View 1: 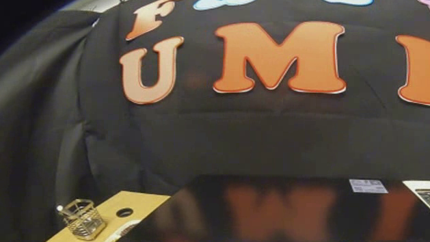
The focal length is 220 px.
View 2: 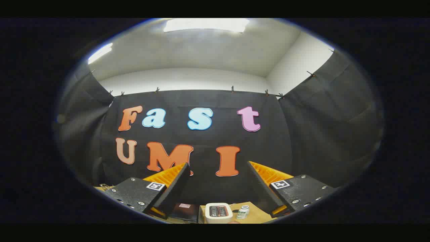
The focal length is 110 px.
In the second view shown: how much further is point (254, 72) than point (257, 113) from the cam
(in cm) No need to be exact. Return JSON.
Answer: {"answer_cm": 116}
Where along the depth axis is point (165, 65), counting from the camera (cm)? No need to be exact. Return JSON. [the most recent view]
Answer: {"answer_cm": 183}
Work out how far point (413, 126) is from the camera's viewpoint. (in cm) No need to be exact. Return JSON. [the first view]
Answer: {"answer_cm": 51}
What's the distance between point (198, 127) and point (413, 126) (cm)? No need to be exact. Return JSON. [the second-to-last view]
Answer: {"answer_cm": 74}
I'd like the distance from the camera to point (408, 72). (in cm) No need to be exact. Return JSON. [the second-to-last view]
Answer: {"answer_cm": 50}
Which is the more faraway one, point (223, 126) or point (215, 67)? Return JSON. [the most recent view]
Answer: {"answer": "point (215, 67)"}
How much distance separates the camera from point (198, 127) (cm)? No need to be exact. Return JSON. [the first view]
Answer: {"answer_cm": 82}
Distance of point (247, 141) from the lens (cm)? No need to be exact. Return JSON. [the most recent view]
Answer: {"answer_cm": 84}
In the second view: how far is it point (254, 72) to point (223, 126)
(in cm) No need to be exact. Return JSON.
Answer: {"answer_cm": 199}
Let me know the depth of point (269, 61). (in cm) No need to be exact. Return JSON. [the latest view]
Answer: {"answer_cm": 173}
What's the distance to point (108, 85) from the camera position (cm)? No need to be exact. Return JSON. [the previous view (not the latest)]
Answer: {"answer_cm": 96}
